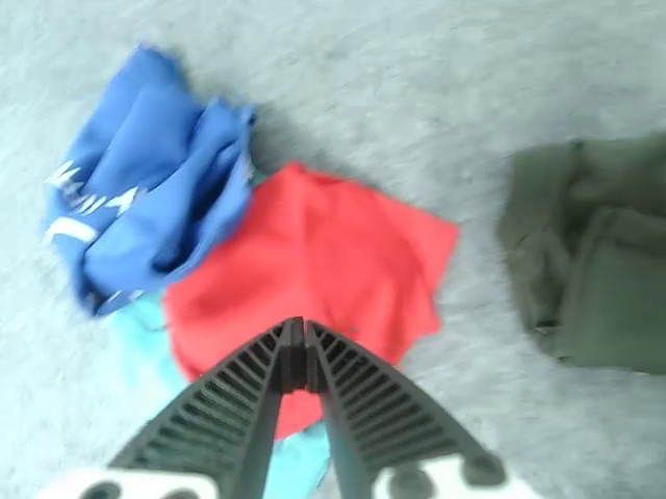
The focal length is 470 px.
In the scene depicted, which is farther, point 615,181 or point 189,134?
point 189,134

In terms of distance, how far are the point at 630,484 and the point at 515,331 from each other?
100mm

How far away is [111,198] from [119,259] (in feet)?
0.204

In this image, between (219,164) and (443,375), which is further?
(443,375)

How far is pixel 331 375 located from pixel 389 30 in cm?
26.8

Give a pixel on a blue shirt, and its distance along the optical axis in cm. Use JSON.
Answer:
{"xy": [146, 207], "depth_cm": 22.3}

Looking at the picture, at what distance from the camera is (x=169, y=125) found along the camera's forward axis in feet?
0.932

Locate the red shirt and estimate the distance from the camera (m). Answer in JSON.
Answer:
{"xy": [312, 266], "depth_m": 0.246}

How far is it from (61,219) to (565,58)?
30.1cm

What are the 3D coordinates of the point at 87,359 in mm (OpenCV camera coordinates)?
(-176, 79, 342)

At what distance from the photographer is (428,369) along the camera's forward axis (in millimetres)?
284

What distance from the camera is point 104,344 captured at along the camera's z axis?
0.339m

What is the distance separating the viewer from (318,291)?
24.1cm

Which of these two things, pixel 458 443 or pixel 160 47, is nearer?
pixel 458 443

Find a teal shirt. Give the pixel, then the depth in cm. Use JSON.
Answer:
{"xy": [131, 365], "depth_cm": 28.5}

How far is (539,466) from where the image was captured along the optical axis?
0.265 metres

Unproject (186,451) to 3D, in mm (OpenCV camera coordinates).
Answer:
(-25, 35, 82)

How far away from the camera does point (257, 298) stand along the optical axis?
24.3 cm

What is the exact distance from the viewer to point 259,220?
0.260 meters

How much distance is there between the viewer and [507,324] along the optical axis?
0.904 feet
